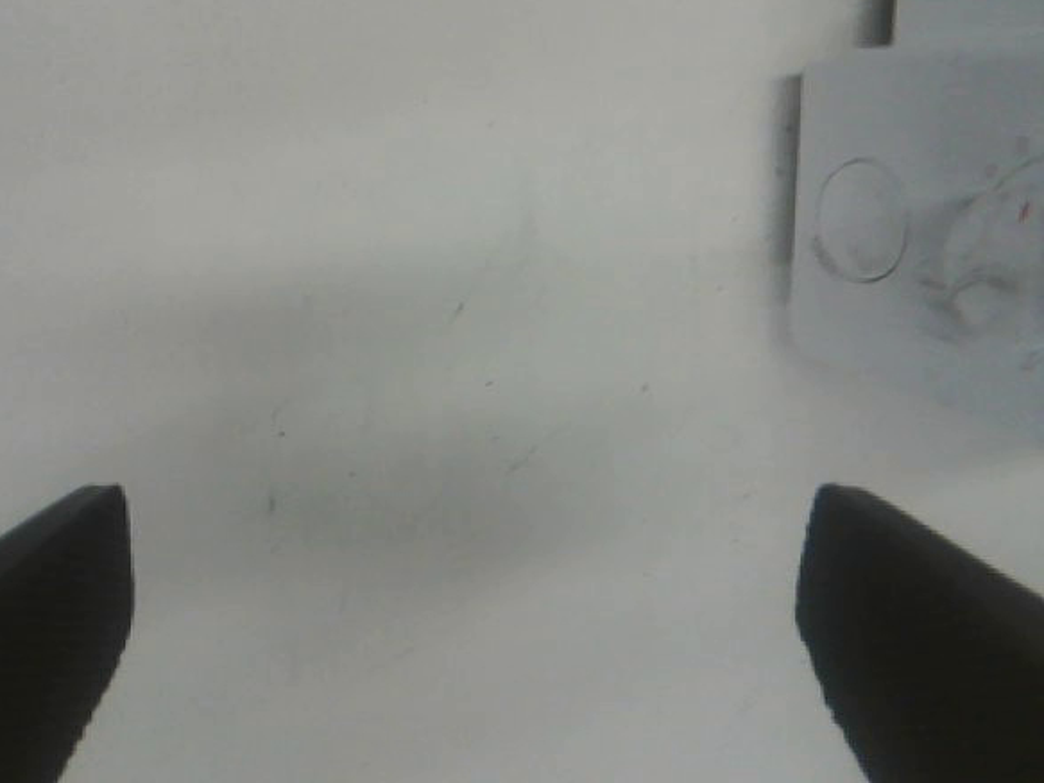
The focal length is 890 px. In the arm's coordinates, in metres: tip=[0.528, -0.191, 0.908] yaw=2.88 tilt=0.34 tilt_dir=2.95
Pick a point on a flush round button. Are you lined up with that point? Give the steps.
Flush round button: pixel (862, 219)
Where the gripper would land: (281, 257)
Gap right in the picture ≈ 0.167 m
Gap up in the picture ≈ 0.009 m
Picture right, in the arm's axes = (cos(yaw), sin(yaw)) = (cos(2.88), sin(2.88)) = (-0.966, 0.259)
Picture up, in the arm's axes = (-sin(yaw), cos(yaw)) = (-0.259, -0.966)
Move = gap right × picture right + gap up × picture up = 0.167 × (-0.966, 0.259) + 0.009 × (-0.259, -0.966) = (-0.164, 0.035) m
Target = tip + move = (0.528, -0.191) + (-0.164, 0.035) = (0.364, -0.156) m
Distance to move = √((-0.164)² + 0.035²) = 0.168 m
Lined up (within 0.02 m)? 0.168 ≥ 0.02, so no
